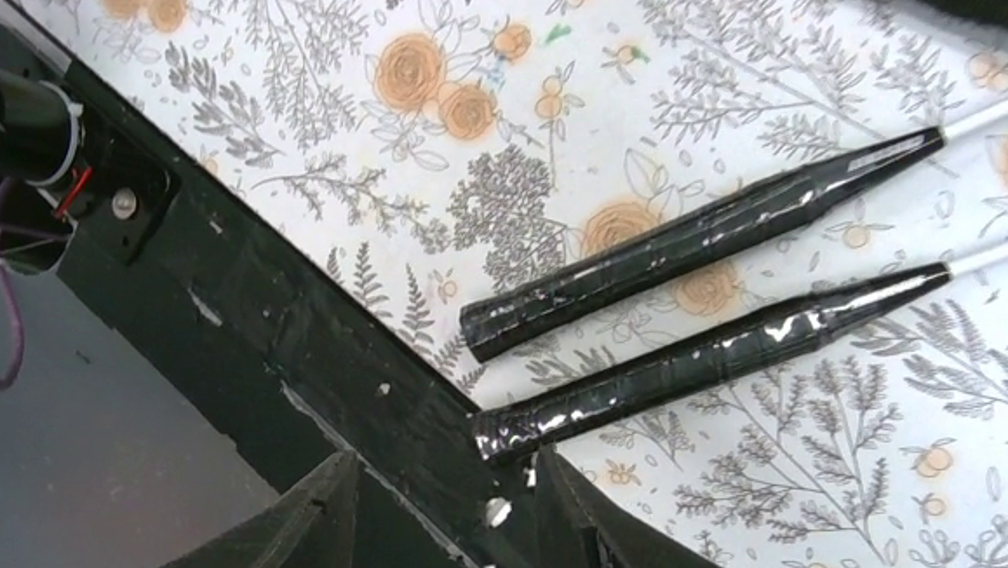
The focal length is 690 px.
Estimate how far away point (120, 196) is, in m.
0.432
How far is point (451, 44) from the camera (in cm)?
35.0
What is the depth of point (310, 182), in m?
0.387
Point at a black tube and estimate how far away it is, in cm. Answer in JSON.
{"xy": [782, 202], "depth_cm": 27.5}
